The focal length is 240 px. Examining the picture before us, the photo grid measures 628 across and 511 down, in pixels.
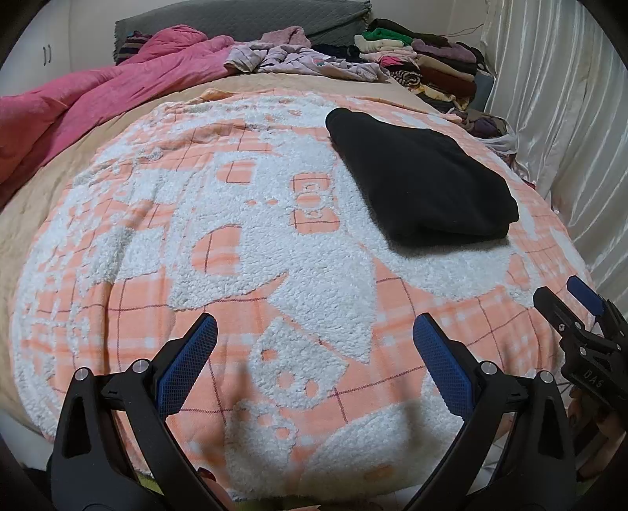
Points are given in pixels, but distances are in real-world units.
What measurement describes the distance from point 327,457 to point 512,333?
8.20 inches

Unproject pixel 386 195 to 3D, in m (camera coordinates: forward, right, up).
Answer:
(0.218, 0.068, 0.052)

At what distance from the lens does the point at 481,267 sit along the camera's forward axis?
0.218m

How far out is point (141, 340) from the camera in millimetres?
134

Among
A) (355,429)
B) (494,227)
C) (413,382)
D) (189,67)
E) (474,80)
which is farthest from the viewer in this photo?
(474,80)

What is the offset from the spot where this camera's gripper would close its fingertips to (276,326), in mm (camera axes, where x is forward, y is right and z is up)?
(29, -26, -17)

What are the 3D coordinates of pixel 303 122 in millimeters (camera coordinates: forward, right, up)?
(391, -18, 229)

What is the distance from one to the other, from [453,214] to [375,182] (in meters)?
0.084

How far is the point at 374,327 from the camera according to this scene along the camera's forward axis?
169 millimetres

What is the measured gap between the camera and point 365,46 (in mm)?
1321

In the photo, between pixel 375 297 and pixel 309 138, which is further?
pixel 309 138

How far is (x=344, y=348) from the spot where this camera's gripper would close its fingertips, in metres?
0.048

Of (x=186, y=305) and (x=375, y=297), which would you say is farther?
(x=375, y=297)

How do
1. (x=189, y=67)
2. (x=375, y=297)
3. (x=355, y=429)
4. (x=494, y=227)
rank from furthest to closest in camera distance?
(x=189, y=67), (x=494, y=227), (x=375, y=297), (x=355, y=429)

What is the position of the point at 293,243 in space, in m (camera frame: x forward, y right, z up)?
(0.209, -0.017, 0.007)

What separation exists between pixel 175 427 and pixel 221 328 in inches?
3.21

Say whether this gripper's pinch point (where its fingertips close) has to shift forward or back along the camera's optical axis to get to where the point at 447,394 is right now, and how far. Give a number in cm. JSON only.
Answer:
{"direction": "back", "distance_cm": 6.2}

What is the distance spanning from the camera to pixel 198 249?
0.632 feet

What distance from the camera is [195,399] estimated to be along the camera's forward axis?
0.399ft

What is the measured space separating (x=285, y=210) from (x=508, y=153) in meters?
1.615

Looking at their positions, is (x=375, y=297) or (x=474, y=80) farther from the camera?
(x=474, y=80)

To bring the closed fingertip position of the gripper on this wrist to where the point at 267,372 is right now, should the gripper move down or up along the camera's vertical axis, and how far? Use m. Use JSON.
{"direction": "down", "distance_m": 0.044}

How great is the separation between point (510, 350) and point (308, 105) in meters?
0.544

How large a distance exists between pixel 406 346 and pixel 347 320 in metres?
0.050

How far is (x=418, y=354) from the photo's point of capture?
15.9 cm

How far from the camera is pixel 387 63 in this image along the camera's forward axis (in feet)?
3.993

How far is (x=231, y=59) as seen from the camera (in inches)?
27.02
